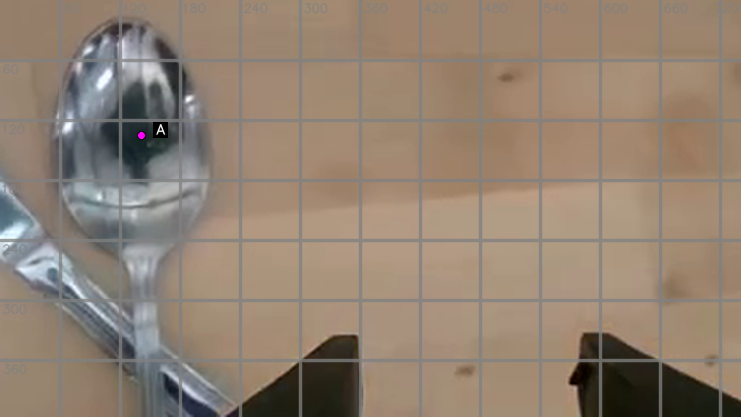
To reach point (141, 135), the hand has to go left.
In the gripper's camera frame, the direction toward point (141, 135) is up.
